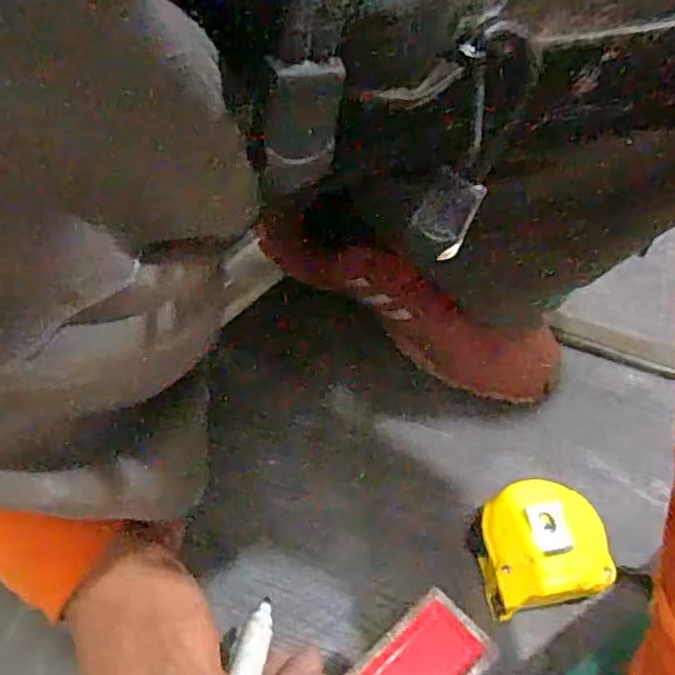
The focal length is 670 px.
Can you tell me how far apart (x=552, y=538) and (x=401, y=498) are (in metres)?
0.109

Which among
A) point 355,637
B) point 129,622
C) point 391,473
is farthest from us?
point 391,473

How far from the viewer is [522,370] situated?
545 mm

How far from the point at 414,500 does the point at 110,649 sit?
27.0cm

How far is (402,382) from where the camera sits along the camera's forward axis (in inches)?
21.19

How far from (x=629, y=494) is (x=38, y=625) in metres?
0.420

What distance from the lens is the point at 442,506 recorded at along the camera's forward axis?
0.493 m

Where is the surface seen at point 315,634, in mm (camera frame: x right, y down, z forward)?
(-14, 192, 424)

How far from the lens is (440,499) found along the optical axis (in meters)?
0.496

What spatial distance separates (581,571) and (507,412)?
0.485 ft

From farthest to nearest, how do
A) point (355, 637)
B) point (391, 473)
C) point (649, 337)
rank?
point (649, 337) → point (391, 473) → point (355, 637)

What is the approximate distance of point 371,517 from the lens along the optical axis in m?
0.482

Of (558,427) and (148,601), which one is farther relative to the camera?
(558,427)

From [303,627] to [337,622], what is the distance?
0.076ft

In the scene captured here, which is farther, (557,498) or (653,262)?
(653,262)

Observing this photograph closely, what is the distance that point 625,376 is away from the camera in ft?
1.826

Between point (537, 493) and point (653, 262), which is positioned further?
point (653, 262)

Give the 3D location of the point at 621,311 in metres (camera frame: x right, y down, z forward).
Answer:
(0.251, -0.022, 0.608)

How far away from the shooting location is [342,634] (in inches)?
16.80

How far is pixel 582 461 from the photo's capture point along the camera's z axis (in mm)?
519

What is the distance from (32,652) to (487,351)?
39.1cm

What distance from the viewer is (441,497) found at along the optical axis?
49.7cm

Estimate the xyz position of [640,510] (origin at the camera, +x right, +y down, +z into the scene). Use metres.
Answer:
(0.219, 0.126, 0.494)
